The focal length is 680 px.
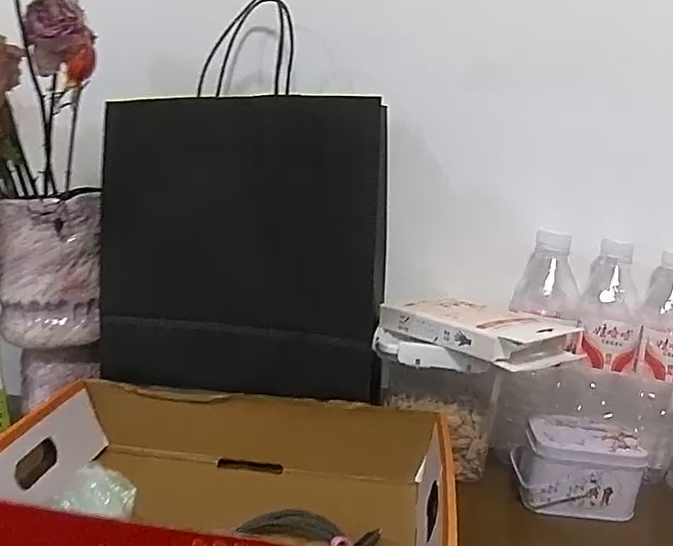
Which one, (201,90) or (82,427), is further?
(201,90)

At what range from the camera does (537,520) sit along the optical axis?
513mm

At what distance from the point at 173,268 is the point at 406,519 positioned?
28.7 cm

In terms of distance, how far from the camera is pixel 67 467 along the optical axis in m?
0.52

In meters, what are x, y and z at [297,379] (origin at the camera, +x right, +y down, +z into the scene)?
(-0.033, 0.090, 0.570)

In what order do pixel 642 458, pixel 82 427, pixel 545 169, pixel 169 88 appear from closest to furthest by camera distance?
pixel 642 458
pixel 82 427
pixel 545 169
pixel 169 88

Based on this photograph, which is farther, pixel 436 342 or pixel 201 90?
pixel 201 90

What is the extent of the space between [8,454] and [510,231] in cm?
47.8

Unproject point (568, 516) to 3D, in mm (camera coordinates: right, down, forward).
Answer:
(199, 192, 521)

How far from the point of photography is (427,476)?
0.52 meters

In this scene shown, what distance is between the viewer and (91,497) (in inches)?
15.92

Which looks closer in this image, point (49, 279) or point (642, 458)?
point (642, 458)

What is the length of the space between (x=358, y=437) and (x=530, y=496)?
0.503ft

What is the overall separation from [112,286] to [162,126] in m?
0.15

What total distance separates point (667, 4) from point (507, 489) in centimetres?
48.9

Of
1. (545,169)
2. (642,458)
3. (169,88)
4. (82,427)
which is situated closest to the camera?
(642,458)

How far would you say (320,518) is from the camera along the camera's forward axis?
46.1 centimetres

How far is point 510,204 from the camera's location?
0.63 meters

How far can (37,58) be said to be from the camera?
50.1 cm

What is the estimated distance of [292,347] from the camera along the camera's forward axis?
56.7cm

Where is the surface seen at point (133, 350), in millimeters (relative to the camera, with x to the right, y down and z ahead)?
(-183, 67, 595)

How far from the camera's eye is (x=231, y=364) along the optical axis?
1.902 feet

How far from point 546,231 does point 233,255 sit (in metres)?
0.28
